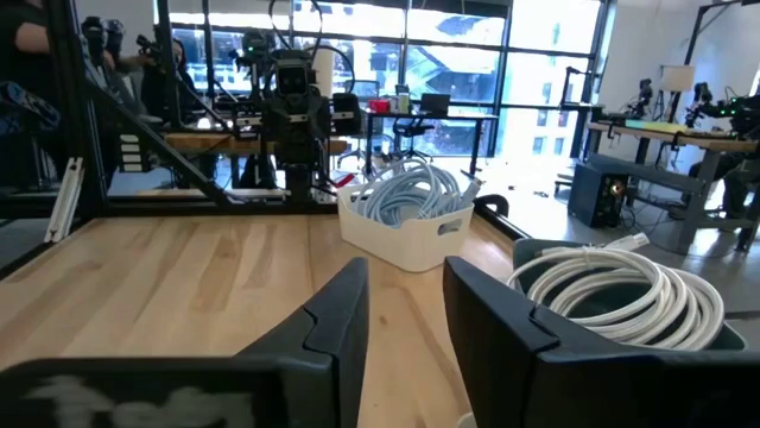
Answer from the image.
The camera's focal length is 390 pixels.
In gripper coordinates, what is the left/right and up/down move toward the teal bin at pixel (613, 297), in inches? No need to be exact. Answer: Move the gripper 9 inches to the right and 7 inches down.
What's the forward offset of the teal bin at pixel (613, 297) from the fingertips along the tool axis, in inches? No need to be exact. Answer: Approximately 10 inches.
